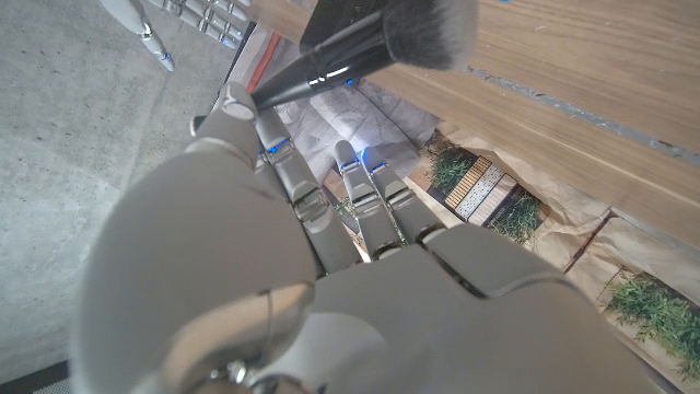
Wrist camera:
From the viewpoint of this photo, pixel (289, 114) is 78.8 centimetres away.
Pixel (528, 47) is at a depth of 22.4 centimetres.
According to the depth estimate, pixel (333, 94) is 72.2 centimetres from the camera.
